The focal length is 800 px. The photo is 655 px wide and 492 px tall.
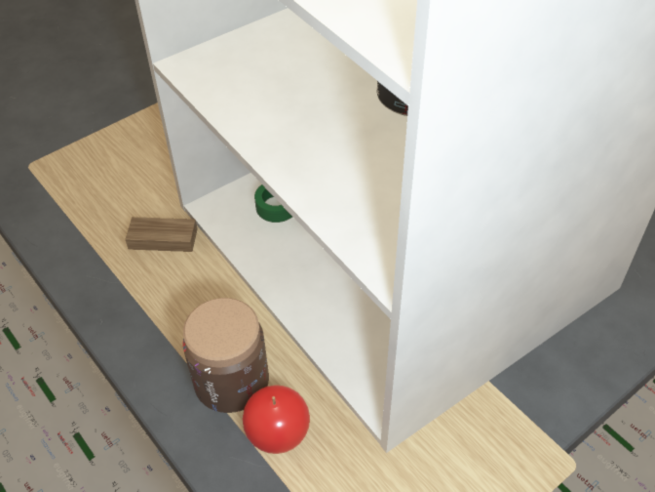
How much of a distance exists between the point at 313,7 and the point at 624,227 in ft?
1.319

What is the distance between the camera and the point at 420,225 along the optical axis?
19.62 inches

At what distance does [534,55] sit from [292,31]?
0.390 metres

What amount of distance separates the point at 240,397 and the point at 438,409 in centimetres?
18.3

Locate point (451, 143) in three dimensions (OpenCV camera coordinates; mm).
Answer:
(72, -59, 461)

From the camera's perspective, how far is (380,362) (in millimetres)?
777

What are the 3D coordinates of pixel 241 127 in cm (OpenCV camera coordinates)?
(-7.6, -10.5, 70.5)

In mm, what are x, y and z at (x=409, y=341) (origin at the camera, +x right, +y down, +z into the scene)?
(62, 72, 600)

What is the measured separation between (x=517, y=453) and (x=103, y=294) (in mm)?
449

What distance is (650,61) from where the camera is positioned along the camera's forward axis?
54.9cm

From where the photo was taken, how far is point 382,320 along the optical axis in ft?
2.656

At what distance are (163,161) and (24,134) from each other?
0.190 meters

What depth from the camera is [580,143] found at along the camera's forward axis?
56.3cm

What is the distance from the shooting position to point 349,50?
0.453 metres

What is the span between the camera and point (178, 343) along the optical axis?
2.644 ft

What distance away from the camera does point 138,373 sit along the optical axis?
78.4 cm

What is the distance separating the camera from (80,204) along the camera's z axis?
933 millimetres
